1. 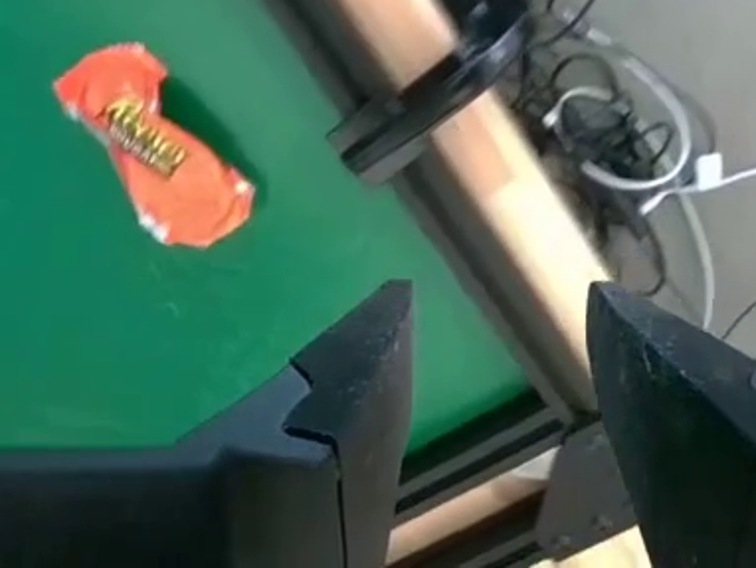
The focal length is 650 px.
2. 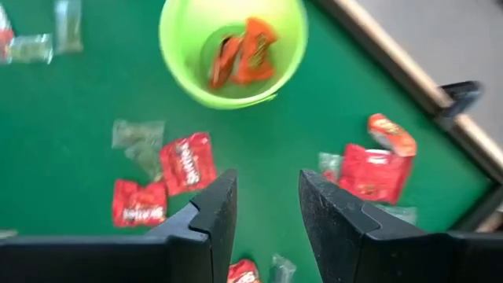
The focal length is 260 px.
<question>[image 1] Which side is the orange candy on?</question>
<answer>Left</answer>
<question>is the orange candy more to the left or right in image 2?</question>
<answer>Right</answer>
